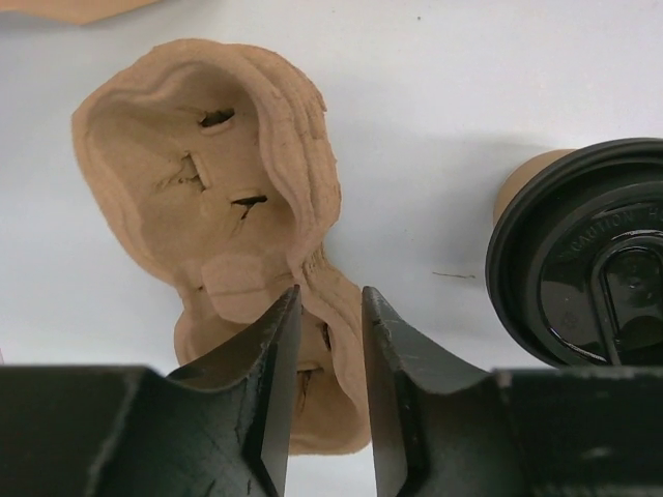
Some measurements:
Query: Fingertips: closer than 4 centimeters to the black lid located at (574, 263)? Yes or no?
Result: no
